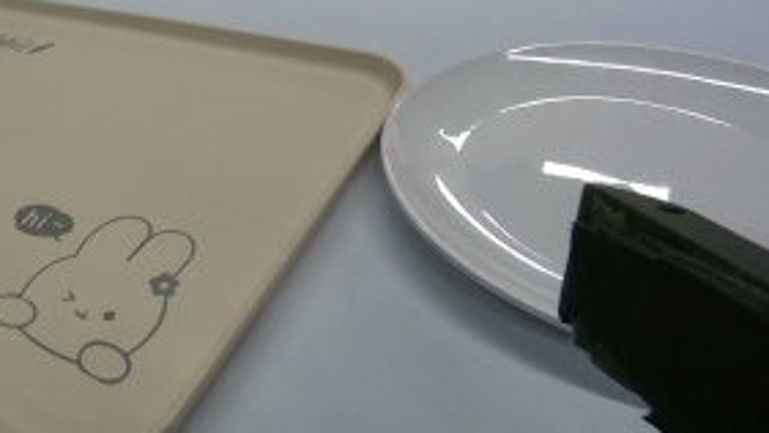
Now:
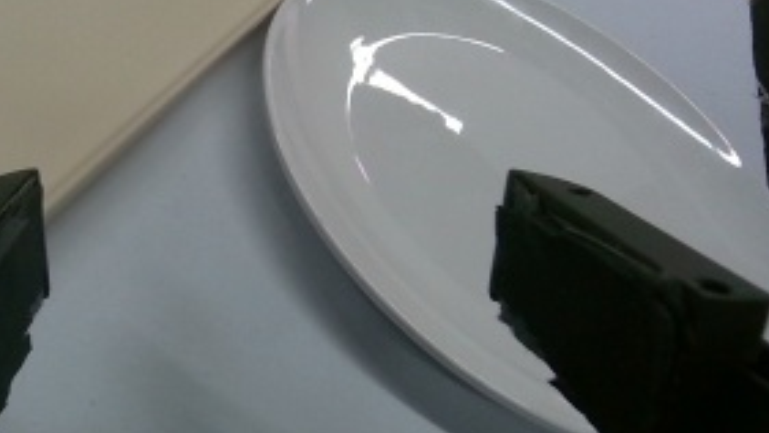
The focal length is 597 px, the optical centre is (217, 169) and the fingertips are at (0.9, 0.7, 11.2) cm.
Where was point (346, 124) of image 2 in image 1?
[466, 192]
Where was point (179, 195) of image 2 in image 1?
[348, 275]
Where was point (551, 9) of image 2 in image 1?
[627, 49]
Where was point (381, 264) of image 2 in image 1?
[524, 284]
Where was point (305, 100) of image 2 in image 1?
[423, 183]
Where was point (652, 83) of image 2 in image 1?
[758, 76]
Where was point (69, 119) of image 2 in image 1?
[256, 242]
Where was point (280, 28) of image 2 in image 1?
[389, 140]
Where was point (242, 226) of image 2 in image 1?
[403, 285]
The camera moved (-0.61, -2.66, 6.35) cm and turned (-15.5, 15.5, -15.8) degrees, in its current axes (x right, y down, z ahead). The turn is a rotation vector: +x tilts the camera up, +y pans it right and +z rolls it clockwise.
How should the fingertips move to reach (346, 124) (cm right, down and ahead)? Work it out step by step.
Same point in image 1: (466, 192)
Lens distortion: small
With the camera's turn undone = (466, 192) rotated by (15.5, -15.5, 15.8) degrees = (302, 76)
Shift in y = 76 - 124 = -48 px
Pixels from centre = 76 - 169 = -93 px
Depth = (focal length * move down - pixels from centre * move ahead) / shift = (597 * (-2.66) - (-93) * 6.35) / (-48) = (-1588.02 - (-590.55)) / (-48) = -997.47 / (-48) = 20.8 cm
Right of the camera = (x - centre x) * depth / focal length = (346 - 217) * 20.8 / 597 = 4.5 cm
Down from the camera = (y - centre y) * depth / focal length = (124 - 169) * 20.8 / 597 = -1.6 cm
From the fingertips = (right, down, depth) - fingertips = (4.5, -1.6, 20.8) - (0.9, 0.7, 11.2) = (3.6, -2.3, 9.6) cm
Would closing now pinch that exact spot? no
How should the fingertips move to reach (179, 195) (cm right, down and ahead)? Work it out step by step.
Same point in image 1: (348, 275)
Lens distortion: small
With the camera's turn undone = (348, 275) rotated by (15.5, -15.5, 15.8) degrees = (174, 121)
Shift in y = 121 - 195 = -74 px
Pixels from centre = 121 - 169 = -48 px
Depth = (focal length * move down - pixels from centre * move ahead) / shift = (597 * (-2.66) - (-48) * 6.35) / (-74) = (-1588.02 - (-304.8)) / (-74) = -1283.22 / (-74) = 17.3 cm
Right of the camera = (x - centre x) * depth / focal length = (179 - 217) * 17.3 / 597 = -1.1 cm
Down from the camera = (y - centre y) * depth / focal length = (195 - 169) * 17.3 / 597 = 0.8 cm
From the fingertips = (right, down, depth) - fingertips = (-1.1, 0.8, 17.3) - (0.9, 0.7, 11.2) = (-2.0, 0.1, 6.1) cm
Would closing now pinch that exact spot? no
